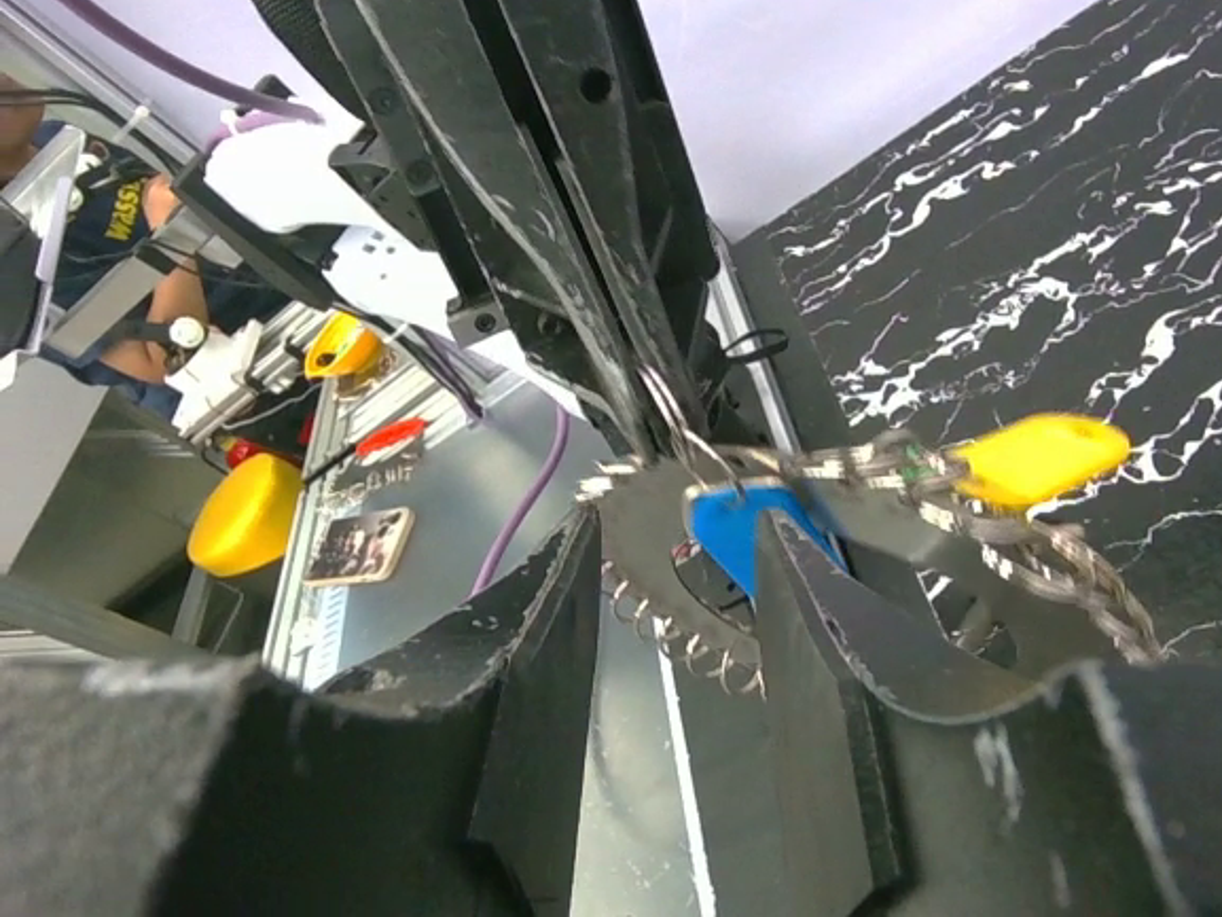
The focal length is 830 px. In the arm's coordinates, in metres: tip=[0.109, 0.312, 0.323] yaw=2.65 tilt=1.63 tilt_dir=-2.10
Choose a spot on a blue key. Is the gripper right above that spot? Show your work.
Blue key: at (723, 515)
Where the gripper would land: (1107, 905)
Error right in the image ≈ 0.001 m
Error up in the image ≈ 0.011 m
Image right, in the arm's axes = (cos(yaw), sin(yaw)) = (cos(2.65), sin(2.65)) = (-0.882, 0.472)
Image up, in the arm's axes = (-sin(yaw), cos(yaw)) = (-0.472, -0.882)
Move = error right × image right + error up × image up = 0.001 × (-0.882, 0.472) + 0.011 × (-0.472, -0.882) = (-0.006, -0.009) m
Goal = tip + move = (0.109, 0.312) + (-0.006, -0.009) = (0.103, 0.303) m
Distance to move = √((-0.006)² + (-0.009)²) = 0.011 m
Lined up (within 0.02 m)? 0.011 < 0.02, so yes
